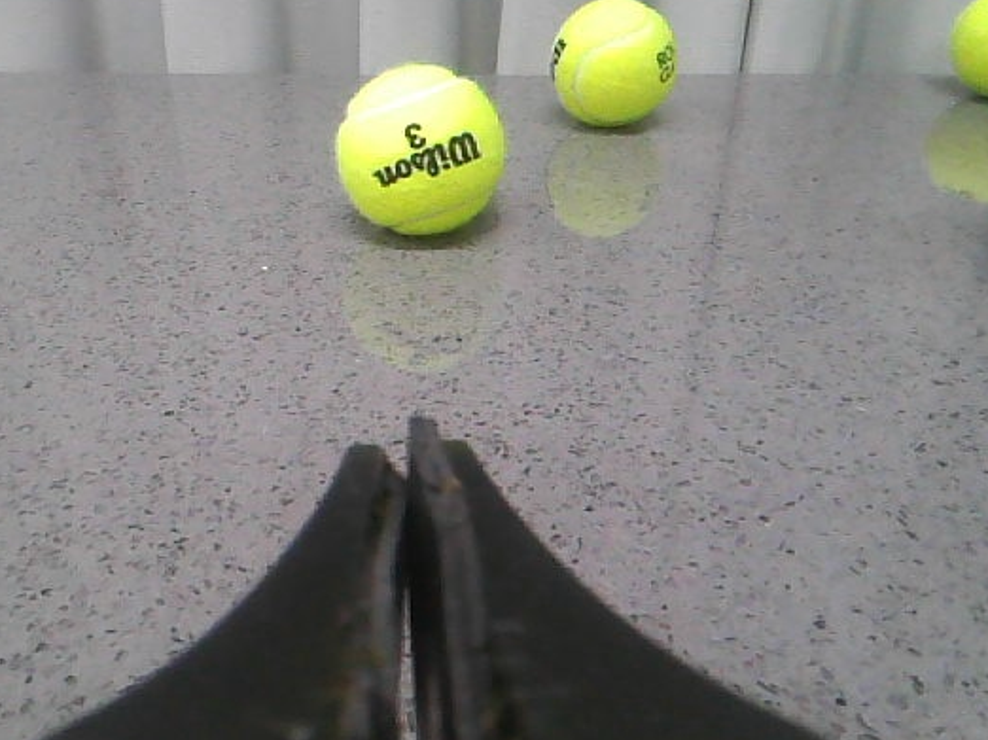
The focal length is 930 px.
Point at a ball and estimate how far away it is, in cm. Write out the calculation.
Location: (421, 146)
Edges: (335, 149), (504, 149)
Size in pixels = 504 - 335 = 169 px
True size ≈ 6.8 cm
Distance from the camera = focal length · true size / size in pixels = 930 · 6.8 / 169 = 37.4 cm
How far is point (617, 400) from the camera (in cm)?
27.6
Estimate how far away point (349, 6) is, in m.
0.645
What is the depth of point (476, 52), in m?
0.654
